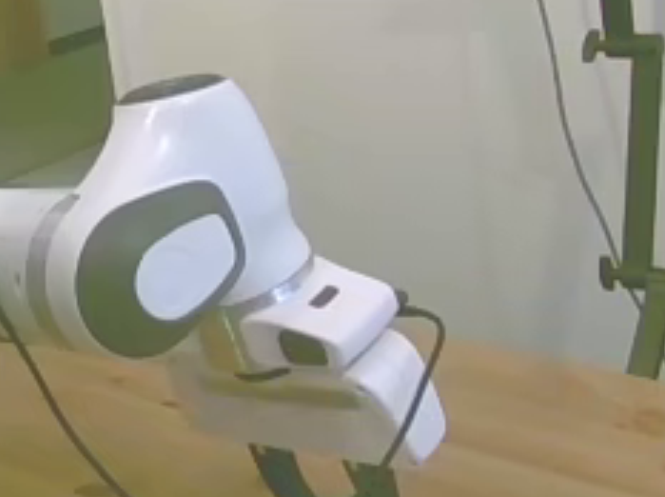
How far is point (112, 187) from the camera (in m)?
0.605
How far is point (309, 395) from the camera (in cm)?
68.5
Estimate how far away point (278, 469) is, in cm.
74.9
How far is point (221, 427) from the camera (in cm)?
75.7
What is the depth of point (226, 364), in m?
0.678
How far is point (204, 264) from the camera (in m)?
0.603
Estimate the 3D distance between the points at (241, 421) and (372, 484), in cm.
9.6
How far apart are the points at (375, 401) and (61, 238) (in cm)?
20.2
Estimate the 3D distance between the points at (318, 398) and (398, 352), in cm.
6.4
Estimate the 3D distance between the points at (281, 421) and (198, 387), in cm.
7.0
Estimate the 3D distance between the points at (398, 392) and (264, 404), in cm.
10.9
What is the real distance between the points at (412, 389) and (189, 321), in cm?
14.4
